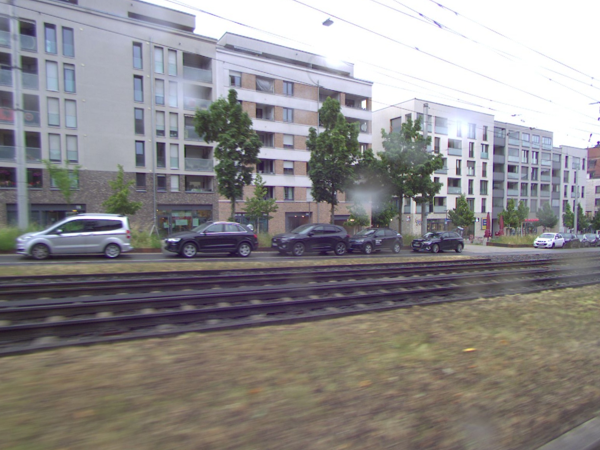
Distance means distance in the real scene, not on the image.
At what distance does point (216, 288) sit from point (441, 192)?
185 feet

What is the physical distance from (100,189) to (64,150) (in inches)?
162

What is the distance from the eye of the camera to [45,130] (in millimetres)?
31490

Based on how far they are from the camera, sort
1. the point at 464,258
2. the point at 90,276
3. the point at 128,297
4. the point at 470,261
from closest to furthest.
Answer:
the point at 128,297 < the point at 90,276 < the point at 470,261 < the point at 464,258

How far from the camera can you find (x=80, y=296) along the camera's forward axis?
6.79 m

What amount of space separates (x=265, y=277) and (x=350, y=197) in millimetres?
39661

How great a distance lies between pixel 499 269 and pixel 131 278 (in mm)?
11781

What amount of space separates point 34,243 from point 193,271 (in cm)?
799

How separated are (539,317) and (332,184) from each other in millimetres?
19174

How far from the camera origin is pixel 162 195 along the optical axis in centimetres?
3673

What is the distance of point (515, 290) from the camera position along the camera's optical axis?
314 inches

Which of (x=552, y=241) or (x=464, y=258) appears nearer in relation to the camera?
(x=464, y=258)

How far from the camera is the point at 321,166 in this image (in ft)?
80.7

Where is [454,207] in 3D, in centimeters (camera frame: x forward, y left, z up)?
(5077, -2046, 217)

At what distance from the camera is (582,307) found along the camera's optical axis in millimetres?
6428

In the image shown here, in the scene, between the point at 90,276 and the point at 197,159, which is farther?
the point at 197,159

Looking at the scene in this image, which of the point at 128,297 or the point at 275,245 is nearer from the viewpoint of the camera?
the point at 128,297

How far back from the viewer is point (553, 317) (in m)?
5.64

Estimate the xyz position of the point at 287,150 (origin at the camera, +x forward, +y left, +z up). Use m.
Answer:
(43.92, 1.47, 8.26)

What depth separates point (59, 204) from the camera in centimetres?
3239

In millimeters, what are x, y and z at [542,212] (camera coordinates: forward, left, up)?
(61411, -38731, 1813)

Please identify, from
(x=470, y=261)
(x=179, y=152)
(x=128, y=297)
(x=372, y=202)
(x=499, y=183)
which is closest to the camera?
(x=128, y=297)

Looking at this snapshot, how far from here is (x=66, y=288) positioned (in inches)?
337
